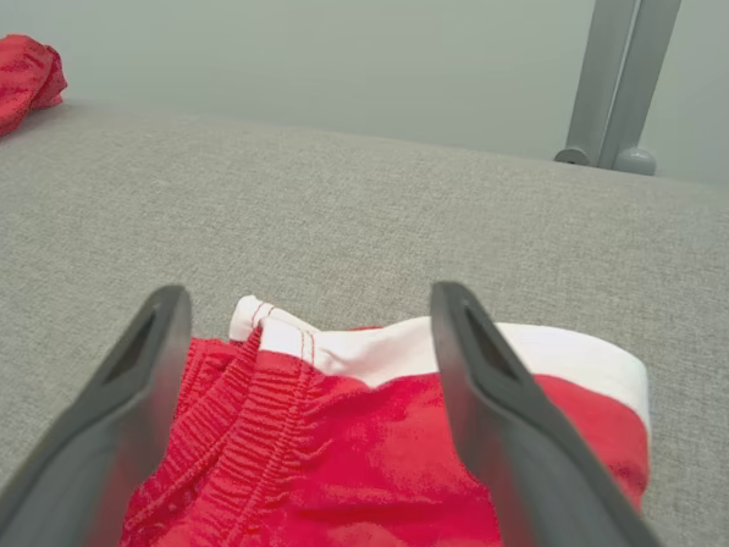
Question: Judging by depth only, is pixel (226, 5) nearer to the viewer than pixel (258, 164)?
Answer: nope

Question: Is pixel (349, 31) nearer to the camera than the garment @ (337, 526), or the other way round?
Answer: the garment @ (337, 526)

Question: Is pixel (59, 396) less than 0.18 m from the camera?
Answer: nope

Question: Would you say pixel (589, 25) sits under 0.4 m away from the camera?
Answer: nope

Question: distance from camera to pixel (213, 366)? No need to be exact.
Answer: 0.19 m

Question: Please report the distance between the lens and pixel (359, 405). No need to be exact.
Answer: 0.17 m

